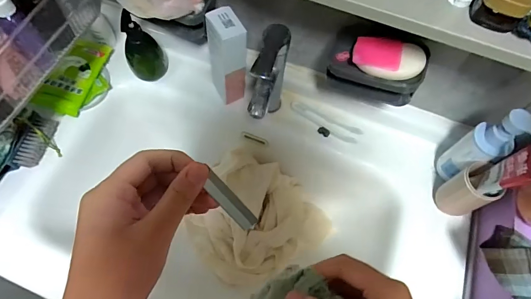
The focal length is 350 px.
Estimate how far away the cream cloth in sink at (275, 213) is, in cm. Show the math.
Edges: (226, 154), (314, 248)
Real size: about 24.0 cm
Size in the image = sqrt((314 - 226)^2 + (248 - 154)^2) = 129 px
Distance from the camera = focal length * real size / size in the image = 350 * 24.0 / 129 = 65.1 cm
